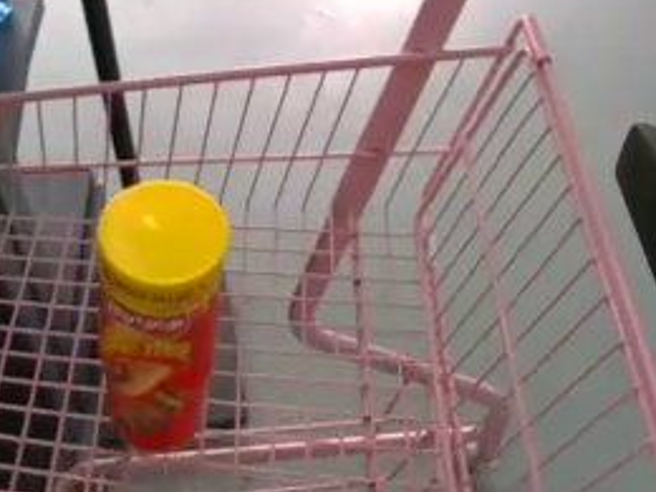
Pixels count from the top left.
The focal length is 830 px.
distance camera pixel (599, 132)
The camera is 156.8 centimeters from pixel (599, 132).
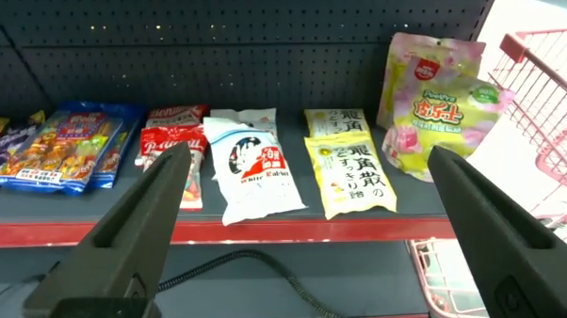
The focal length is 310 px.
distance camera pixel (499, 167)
The camera is 53.5 centimeters from pixel (499, 167).
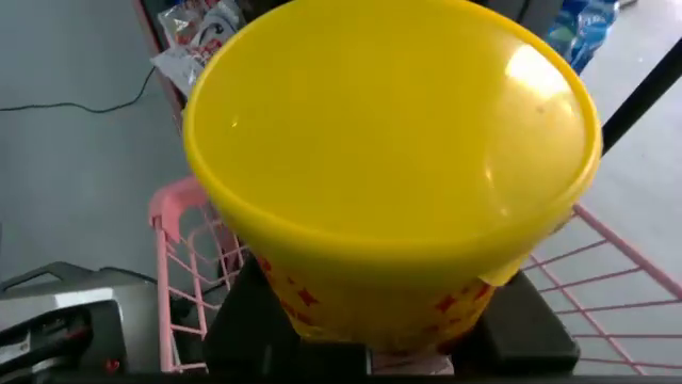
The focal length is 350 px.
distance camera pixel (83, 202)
The camera is 111.4 centimeters from pixel (83, 202).
